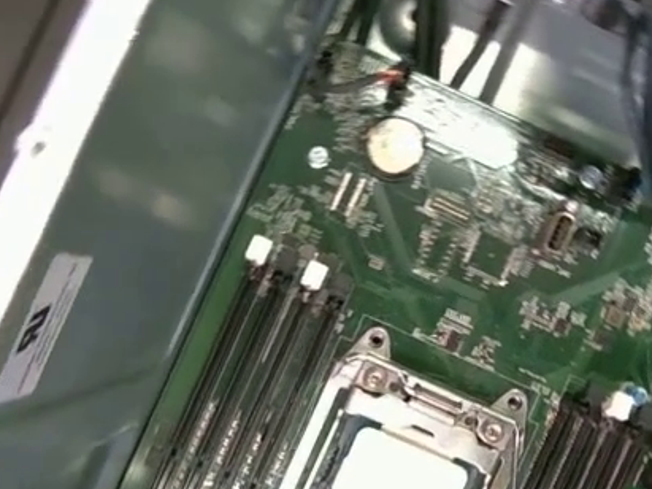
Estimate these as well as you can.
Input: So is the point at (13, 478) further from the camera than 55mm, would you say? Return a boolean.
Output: True
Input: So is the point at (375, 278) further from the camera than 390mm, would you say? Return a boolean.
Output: False
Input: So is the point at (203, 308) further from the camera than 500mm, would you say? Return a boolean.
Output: False
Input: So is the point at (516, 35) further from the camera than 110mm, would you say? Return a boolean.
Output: True
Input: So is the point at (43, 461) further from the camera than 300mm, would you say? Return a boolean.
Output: False
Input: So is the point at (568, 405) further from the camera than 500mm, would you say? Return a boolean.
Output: False
